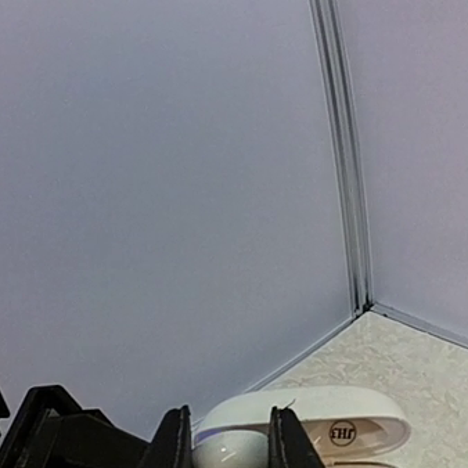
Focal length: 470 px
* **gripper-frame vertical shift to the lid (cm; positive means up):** -1
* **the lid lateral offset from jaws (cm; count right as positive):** 3
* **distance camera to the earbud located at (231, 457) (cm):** 9
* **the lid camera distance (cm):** 11
